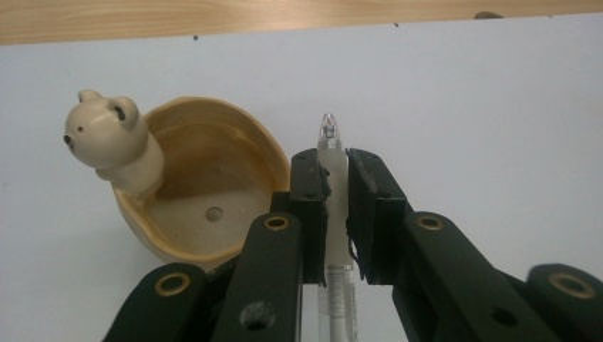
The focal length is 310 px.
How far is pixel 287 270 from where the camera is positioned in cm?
6.0

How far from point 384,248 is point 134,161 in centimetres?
9.3

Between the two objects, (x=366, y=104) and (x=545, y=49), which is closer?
(x=366, y=104)

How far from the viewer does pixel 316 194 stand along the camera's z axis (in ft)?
0.274

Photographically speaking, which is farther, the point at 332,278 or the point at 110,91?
the point at 110,91

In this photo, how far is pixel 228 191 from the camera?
0.195 m

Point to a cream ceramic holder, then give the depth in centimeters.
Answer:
[198,187], 19.4 centimeters

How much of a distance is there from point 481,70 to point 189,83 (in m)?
0.271

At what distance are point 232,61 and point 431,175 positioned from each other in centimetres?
18.9

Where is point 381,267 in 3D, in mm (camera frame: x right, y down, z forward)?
(22, 26, 84)

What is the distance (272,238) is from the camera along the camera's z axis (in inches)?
2.73

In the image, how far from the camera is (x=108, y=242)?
0.181m

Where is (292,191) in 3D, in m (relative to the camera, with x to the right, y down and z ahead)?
(-0.003, 0.006, 0.085)

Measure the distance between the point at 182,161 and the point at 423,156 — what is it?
0.175 m

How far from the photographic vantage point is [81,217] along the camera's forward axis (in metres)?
0.187

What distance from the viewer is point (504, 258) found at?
205 mm

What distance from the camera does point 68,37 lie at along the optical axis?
28.9cm

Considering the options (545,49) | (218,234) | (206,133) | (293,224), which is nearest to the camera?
(293,224)
